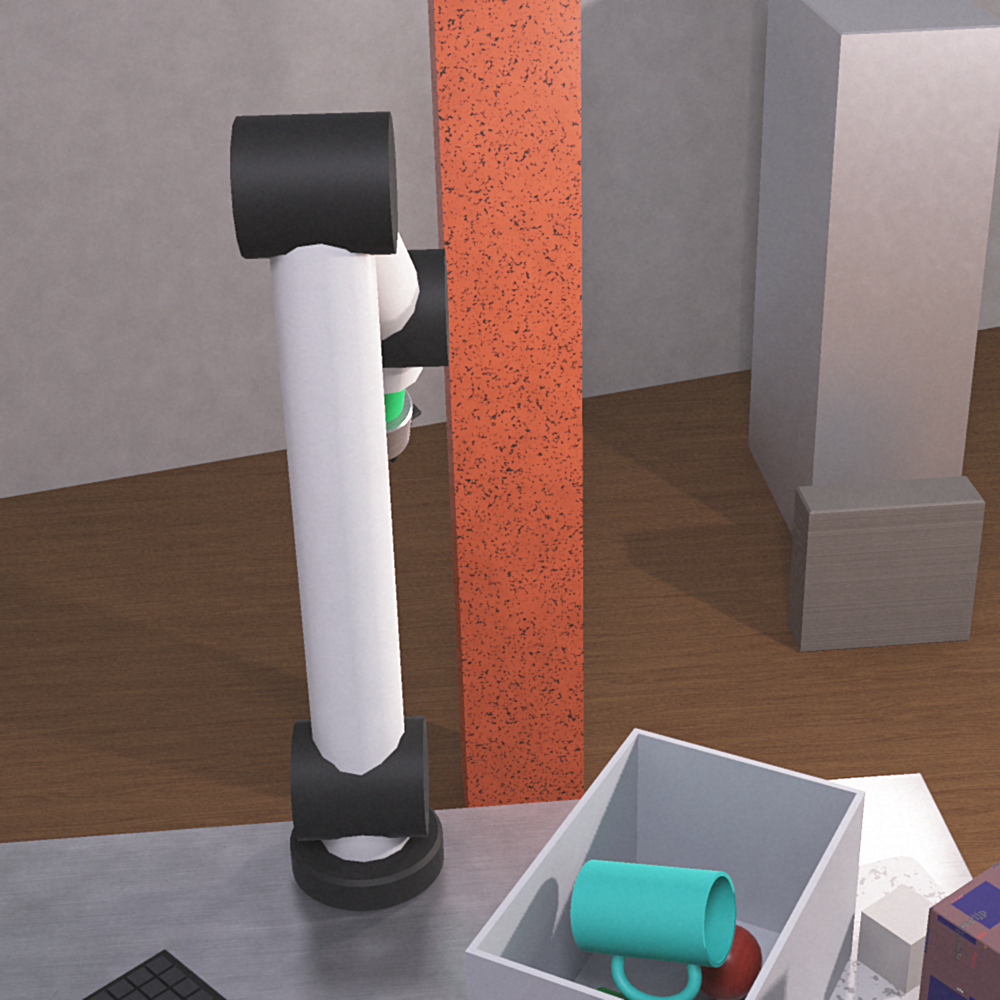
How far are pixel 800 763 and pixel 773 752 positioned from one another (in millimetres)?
53

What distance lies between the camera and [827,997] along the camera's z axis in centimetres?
140.7

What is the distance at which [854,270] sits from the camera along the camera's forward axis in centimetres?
325.6

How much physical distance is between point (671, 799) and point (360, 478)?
38.7cm

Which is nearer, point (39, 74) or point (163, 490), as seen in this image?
point (39, 74)

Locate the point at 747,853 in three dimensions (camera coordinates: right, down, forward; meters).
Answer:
(0.208, 0.297, 1.461)

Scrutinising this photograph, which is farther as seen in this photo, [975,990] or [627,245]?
[627,245]

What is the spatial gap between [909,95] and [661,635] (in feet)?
3.586

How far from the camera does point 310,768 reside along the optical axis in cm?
149.0

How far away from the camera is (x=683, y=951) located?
1273 mm

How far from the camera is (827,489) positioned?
320.1cm

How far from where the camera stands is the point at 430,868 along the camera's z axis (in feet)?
5.055

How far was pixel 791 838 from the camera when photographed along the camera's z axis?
143.2 centimetres

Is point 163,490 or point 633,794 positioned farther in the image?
point 163,490

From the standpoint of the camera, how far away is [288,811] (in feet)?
9.469

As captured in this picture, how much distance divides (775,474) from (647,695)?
81.5 centimetres

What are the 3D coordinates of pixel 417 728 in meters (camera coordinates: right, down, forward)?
(-0.072, 0.199, 1.515)

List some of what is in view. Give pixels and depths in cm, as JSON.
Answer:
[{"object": "mug", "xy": [654, 918], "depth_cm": 127.8}]
